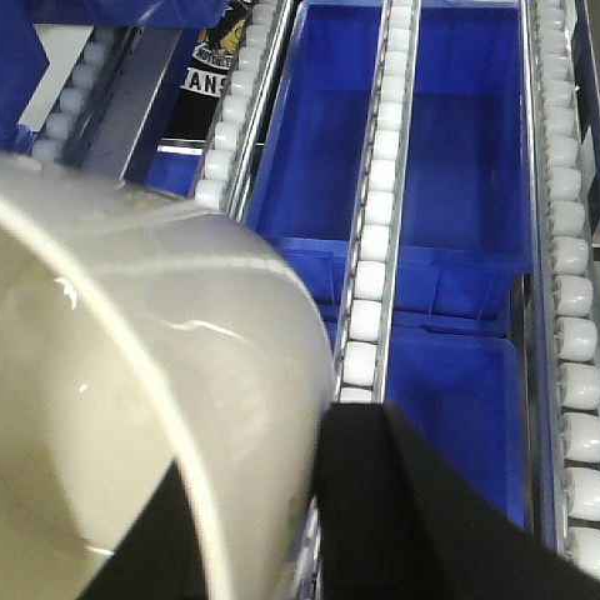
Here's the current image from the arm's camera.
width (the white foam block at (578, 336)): 26 millimetres
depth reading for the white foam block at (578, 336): 438 millimetres
